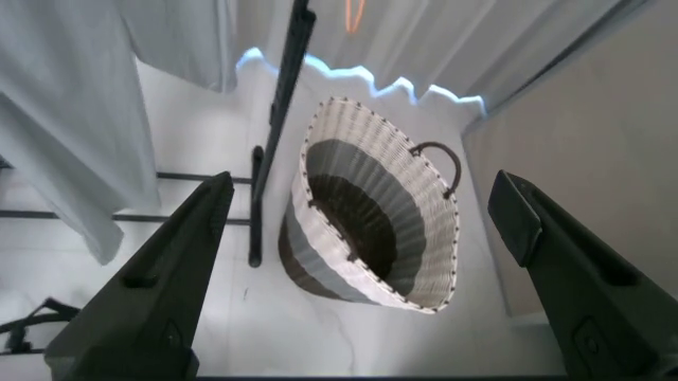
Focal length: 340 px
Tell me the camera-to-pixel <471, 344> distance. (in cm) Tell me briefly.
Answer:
The distance from the camera to pixel <471, 344> is 117.0 cm.
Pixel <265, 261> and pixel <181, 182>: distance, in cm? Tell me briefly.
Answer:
Pixel <265, 261> and pixel <181, 182> are 36.6 cm apart.
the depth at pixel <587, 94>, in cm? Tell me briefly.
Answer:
From the lens, pixel <587, 94> is about 107.8 cm away.
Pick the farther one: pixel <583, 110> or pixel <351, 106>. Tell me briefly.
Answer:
From the camera's viewpoint, the farther of pixel <583, 110> and pixel <351, 106> is pixel <583, 110>.
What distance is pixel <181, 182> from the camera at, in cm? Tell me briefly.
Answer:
The range from the camera to pixel <181, 182> is 109.2 cm.
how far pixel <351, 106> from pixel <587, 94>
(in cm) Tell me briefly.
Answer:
The direct distance between pixel <351, 106> and pixel <587, 94> works out to 79.5 cm.
